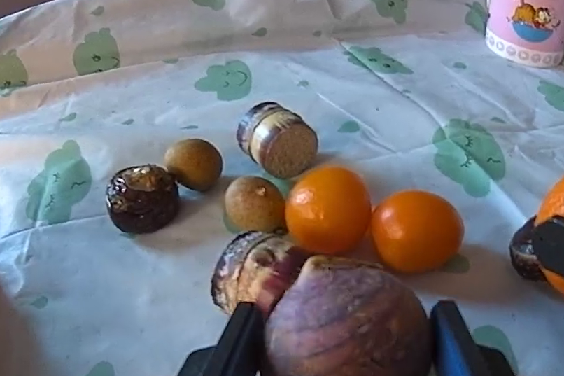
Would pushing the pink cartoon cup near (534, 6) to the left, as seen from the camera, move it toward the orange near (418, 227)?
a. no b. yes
b
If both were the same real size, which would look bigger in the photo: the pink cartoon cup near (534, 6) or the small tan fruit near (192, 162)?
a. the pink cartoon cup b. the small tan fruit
b
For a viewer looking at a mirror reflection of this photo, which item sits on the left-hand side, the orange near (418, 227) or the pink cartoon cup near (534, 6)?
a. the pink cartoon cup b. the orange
a
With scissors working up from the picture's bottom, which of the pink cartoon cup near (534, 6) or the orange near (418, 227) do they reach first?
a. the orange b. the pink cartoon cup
a
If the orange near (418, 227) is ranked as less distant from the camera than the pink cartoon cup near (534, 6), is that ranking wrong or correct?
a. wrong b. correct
b
